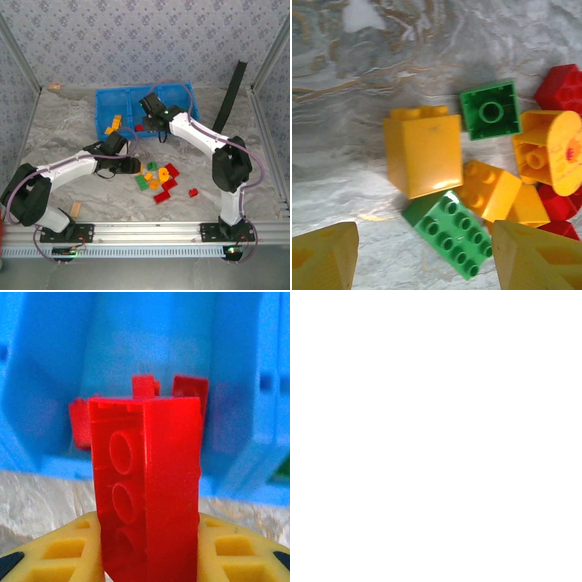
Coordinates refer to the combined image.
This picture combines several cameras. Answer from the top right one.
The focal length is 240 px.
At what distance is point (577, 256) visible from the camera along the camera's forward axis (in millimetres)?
68

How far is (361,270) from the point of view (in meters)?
0.14

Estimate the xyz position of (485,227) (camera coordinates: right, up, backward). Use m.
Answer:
(0.037, -0.063, -0.185)

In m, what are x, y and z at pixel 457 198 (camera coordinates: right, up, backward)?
(0.012, -0.032, -0.143)

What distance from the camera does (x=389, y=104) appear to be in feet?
0.44

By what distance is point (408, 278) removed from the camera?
159mm

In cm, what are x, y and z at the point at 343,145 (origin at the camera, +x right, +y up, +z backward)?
(-5.1, 0.0, -12.5)

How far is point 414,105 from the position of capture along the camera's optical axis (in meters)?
0.14

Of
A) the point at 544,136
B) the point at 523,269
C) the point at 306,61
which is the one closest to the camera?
the point at 523,269

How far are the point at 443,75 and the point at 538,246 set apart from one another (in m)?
0.11

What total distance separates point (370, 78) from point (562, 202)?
175 mm

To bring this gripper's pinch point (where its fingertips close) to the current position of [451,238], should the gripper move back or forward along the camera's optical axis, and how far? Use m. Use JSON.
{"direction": "forward", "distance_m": 0.049}

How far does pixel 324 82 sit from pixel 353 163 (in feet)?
0.15

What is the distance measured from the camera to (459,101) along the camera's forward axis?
158 millimetres

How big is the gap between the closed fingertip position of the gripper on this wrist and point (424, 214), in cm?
4.1

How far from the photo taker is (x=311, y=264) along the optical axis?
0.06m

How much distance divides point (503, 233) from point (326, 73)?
0.355 ft

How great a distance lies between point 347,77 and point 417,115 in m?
0.04

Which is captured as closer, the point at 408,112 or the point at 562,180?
the point at 408,112

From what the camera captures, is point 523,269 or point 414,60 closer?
point 523,269

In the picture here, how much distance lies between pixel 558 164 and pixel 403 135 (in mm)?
117

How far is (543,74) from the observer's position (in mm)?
193

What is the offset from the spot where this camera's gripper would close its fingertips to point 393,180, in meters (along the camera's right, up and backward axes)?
(-0.020, 0.015, -0.041)

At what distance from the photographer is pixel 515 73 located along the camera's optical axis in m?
0.18

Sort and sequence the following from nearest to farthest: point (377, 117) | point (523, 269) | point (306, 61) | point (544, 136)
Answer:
point (523, 269), point (306, 61), point (377, 117), point (544, 136)

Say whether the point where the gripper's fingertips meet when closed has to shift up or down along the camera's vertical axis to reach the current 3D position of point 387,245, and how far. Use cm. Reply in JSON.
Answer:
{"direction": "down", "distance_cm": 2.8}
